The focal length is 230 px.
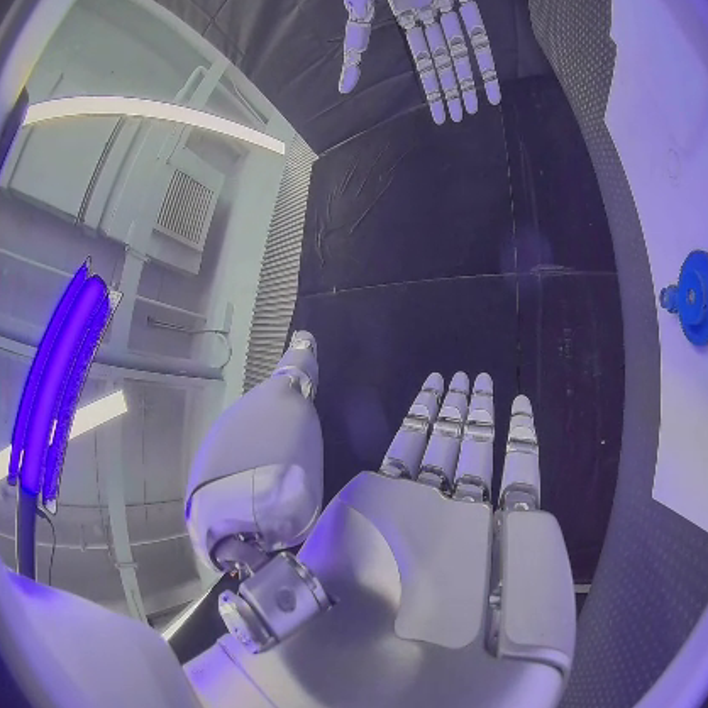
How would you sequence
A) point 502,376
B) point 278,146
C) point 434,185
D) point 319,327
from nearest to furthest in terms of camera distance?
point 502,376 < point 434,185 < point 319,327 < point 278,146

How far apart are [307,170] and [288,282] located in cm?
60.2

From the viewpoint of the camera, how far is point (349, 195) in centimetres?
98.2

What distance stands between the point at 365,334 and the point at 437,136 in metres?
0.743

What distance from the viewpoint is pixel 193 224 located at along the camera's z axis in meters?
1.431

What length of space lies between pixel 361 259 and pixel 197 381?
1.420m

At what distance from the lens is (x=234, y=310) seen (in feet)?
4.796

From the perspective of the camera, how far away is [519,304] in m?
0.535

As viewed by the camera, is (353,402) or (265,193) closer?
(353,402)

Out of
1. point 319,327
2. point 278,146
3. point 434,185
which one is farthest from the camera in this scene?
point 278,146

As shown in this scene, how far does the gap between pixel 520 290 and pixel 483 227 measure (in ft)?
0.692

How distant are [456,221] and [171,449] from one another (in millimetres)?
2345

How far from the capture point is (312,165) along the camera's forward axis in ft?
3.944

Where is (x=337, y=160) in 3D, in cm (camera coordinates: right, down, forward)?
(-10.0, -84.2, 107.3)

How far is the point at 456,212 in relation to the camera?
681 mm

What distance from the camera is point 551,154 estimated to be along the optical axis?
0.477 meters

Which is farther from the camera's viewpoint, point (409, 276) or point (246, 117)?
point (246, 117)

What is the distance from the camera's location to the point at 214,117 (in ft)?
3.287

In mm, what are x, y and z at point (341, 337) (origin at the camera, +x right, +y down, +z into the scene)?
(-50, -50, 888)

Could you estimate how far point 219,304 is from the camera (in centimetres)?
159.3

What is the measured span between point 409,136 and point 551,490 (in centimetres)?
118.5

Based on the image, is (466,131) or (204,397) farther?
(204,397)

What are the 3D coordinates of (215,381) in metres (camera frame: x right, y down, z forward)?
(-1.013, 0.168, 1.515)
